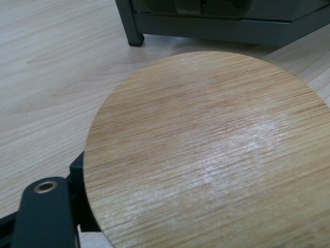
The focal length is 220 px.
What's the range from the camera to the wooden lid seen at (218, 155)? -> 2 inches.
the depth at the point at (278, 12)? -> 6 inches.
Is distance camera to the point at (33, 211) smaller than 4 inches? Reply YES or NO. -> YES.
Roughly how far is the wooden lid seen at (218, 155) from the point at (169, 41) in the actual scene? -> 7 inches.
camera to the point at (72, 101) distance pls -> 7 inches.
